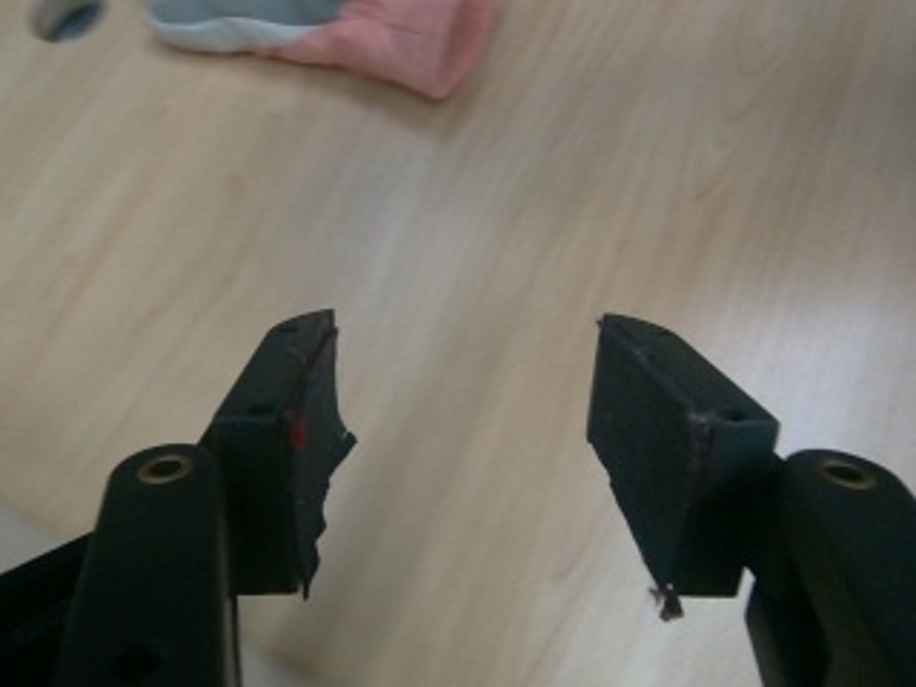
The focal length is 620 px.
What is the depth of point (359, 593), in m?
0.254
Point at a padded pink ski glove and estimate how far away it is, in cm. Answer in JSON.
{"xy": [407, 41], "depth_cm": 30.0}
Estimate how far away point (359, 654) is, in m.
0.246
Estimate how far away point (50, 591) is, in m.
0.066
